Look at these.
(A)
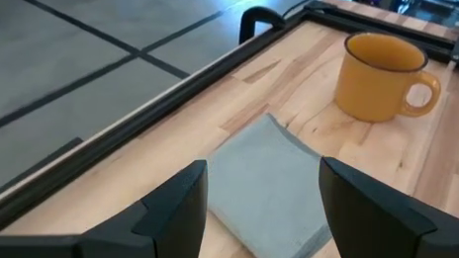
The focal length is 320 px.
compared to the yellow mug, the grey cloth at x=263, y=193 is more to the left in this shot.
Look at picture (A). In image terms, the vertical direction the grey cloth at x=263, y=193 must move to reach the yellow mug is up.
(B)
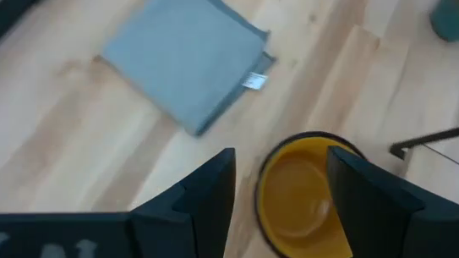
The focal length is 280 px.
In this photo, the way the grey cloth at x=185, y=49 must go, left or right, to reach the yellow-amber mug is right.
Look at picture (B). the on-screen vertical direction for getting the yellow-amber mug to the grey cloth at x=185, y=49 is up
